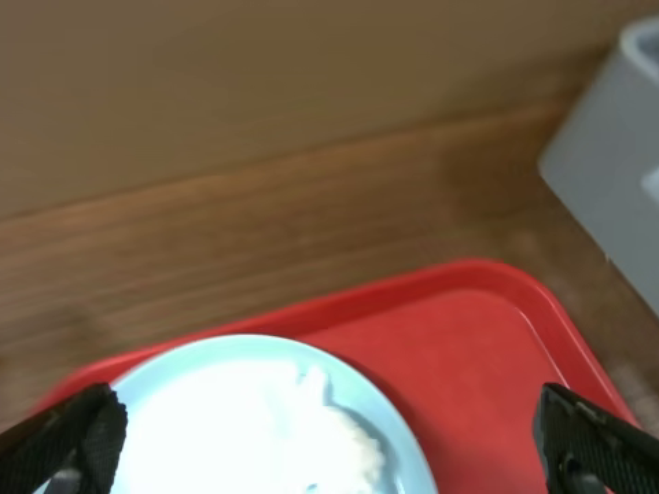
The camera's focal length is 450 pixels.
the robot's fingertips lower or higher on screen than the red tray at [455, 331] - lower
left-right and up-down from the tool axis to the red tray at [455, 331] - right: 2.9 inches, down: 3.4 inches
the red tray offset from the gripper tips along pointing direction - 5.6 inches
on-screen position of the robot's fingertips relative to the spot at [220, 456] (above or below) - above
